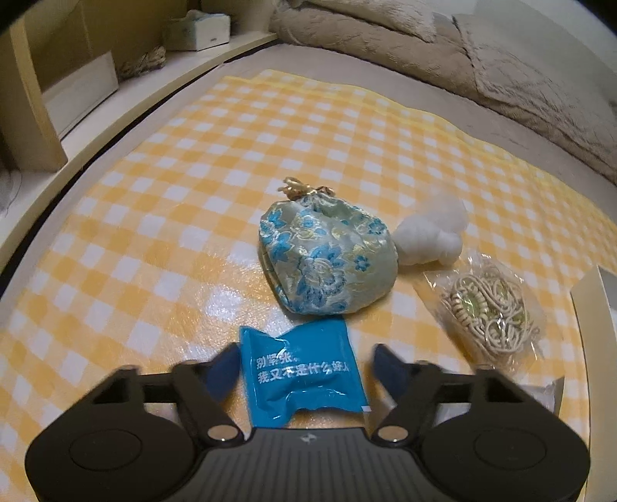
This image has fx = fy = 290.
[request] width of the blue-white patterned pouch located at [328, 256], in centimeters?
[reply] 9 cm
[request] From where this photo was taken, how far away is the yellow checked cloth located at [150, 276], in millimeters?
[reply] 175 mm
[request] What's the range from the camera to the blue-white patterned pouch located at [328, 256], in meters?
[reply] 0.17 m
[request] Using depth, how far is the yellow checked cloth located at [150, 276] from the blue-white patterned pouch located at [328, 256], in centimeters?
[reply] 12 cm
